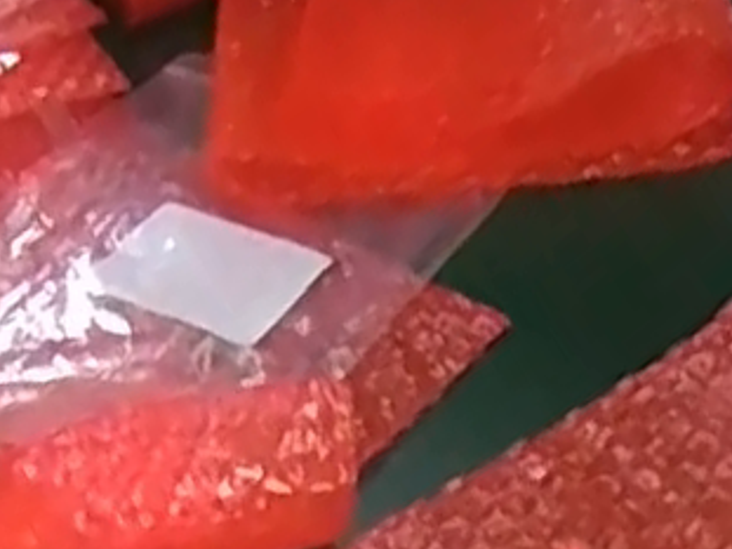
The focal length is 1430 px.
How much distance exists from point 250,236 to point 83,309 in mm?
61

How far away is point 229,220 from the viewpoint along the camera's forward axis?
489 mm

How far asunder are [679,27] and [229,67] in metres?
0.16

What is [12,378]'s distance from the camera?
1.434 feet

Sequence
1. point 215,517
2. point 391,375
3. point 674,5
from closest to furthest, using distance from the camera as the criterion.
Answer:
point 215,517, point 391,375, point 674,5

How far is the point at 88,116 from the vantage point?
0.53m

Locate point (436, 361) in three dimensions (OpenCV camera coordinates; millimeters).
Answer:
(21, 26, 436)

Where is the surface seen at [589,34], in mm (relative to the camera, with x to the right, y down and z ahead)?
(77, -83, 498)

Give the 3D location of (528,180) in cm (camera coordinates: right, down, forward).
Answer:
(5.6, -3.3, 49.6)

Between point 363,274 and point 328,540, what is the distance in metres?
0.11

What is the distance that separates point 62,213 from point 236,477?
0.17 meters

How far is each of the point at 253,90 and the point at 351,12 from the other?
0.07 m

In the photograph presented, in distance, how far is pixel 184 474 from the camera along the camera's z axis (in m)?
0.36

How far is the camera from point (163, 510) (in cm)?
35.5

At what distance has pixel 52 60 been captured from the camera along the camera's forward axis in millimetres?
529

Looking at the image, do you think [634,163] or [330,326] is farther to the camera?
[634,163]

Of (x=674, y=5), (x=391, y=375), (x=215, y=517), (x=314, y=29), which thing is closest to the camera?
(x=215, y=517)

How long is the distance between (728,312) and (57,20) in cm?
27.9

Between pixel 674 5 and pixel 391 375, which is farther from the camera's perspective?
pixel 674 5

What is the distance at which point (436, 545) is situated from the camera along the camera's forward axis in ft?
1.26

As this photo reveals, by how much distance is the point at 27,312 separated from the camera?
46.2cm

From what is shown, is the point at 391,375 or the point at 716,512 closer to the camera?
the point at 716,512

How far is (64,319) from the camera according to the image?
459mm
